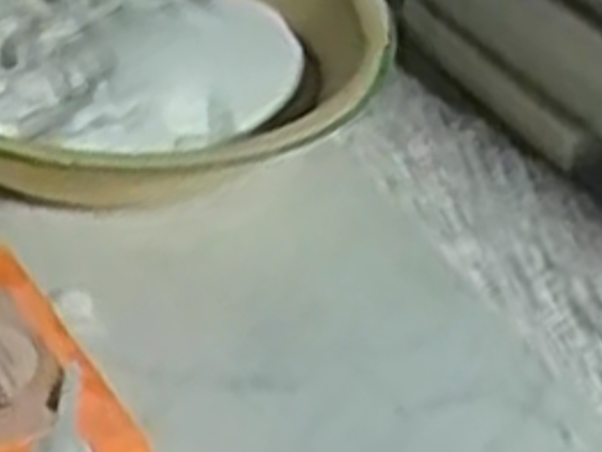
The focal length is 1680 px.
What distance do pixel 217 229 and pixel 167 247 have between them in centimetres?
2.1

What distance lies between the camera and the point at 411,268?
1.811ft

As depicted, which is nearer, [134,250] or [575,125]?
[134,250]

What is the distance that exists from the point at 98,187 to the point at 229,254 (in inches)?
1.88

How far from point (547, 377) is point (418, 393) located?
3.9 centimetres

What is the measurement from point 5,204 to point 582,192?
0.694 feet

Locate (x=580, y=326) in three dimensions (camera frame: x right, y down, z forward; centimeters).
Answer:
(8.8, 3.2, 54.9)

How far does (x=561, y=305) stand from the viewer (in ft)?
1.823

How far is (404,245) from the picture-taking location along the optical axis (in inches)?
22.19

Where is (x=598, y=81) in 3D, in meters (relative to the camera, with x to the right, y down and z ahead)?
(0.098, -0.048, 0.579)

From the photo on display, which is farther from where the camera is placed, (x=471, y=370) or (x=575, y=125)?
(x=575, y=125)

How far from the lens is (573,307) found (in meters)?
0.555

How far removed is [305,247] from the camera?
1.809ft

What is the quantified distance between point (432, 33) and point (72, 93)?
6.67 inches

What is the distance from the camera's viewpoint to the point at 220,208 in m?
0.563

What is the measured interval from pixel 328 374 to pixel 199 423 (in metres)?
0.046

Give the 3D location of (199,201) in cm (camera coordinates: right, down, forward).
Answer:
(-3.4, -0.8, 56.2)

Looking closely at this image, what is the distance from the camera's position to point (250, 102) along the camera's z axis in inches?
21.75

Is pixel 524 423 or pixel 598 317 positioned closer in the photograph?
pixel 524 423

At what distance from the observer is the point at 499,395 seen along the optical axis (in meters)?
0.499

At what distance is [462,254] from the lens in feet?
1.863
